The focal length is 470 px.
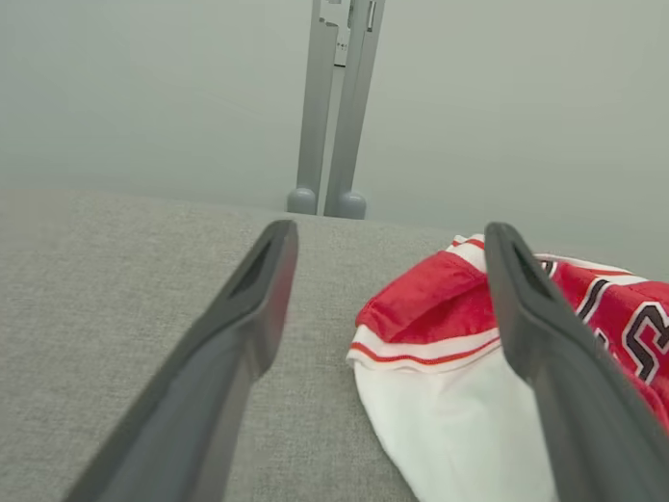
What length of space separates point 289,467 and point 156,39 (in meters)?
0.527

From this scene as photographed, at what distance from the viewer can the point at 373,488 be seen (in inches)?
7.91

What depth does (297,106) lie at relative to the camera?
23.74 inches

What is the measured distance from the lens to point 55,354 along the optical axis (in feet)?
0.783

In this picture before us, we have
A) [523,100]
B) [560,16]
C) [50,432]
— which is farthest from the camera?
[523,100]

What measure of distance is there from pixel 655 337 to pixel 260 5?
0.516 metres

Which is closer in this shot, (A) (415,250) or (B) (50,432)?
(B) (50,432)

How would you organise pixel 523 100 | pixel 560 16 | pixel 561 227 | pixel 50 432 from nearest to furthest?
pixel 50 432
pixel 560 16
pixel 523 100
pixel 561 227

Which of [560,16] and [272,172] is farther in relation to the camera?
[272,172]

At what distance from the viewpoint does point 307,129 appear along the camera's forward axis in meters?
0.621

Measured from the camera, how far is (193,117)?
0.609 meters

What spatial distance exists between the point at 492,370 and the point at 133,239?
24.1 centimetres

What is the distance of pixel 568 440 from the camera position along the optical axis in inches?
2.54

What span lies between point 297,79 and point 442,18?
0.193 meters

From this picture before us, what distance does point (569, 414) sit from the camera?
2.57 inches

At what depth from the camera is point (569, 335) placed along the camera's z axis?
2.82 inches

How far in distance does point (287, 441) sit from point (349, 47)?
0.484 m

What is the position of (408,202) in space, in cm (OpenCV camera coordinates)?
(11.1, -7.3, 69.0)

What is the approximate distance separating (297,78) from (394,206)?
23.3cm

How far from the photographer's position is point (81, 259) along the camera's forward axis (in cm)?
29.9

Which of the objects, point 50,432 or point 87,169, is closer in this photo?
point 50,432

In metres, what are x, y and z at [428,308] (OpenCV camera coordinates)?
(0.050, 0.030, 0.248)

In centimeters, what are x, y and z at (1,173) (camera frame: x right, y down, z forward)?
(-44.8, -10.5, 65.0)
